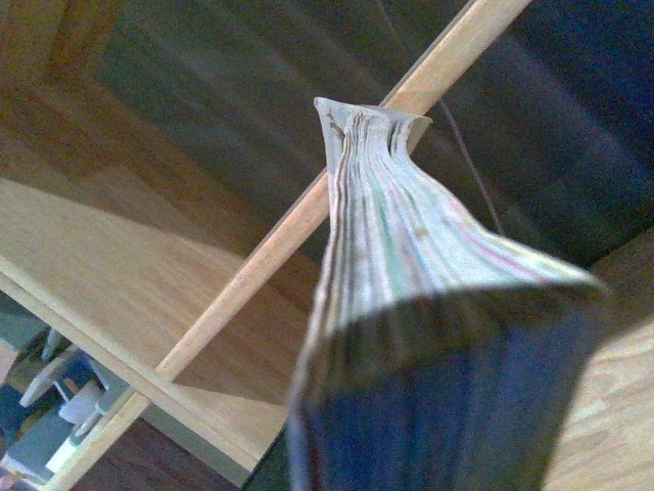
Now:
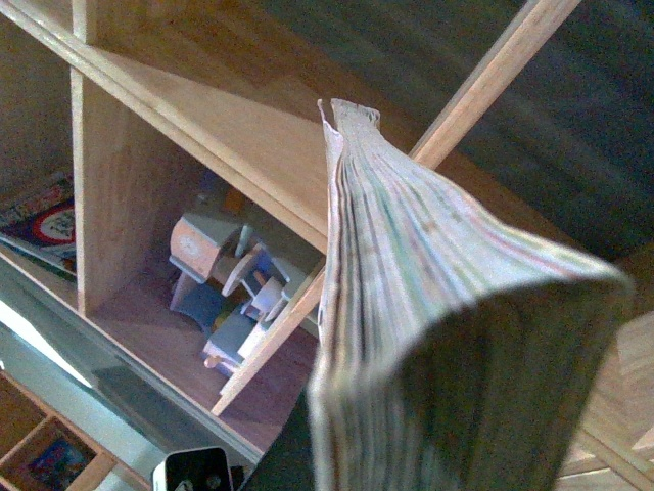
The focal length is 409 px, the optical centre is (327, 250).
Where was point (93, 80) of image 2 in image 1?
out of view
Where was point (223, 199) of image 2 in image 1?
hidden
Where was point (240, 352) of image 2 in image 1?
[49, 466]
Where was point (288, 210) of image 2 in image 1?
[84, 334]
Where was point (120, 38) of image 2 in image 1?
out of view
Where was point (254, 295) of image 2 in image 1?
[68, 400]
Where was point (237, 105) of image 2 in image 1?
[37, 203]
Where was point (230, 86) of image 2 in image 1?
[33, 178]
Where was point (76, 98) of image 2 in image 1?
out of view
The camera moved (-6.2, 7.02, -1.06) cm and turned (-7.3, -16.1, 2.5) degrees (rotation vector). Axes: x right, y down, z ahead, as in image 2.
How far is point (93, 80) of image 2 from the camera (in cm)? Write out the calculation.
Match in image 1: out of view, so can't triangulate
Depth by eye ≈ 41.3 cm
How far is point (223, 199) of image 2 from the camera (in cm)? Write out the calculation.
Match in image 1: hidden, so can't triangulate
Depth by eye ≈ 62.8 cm
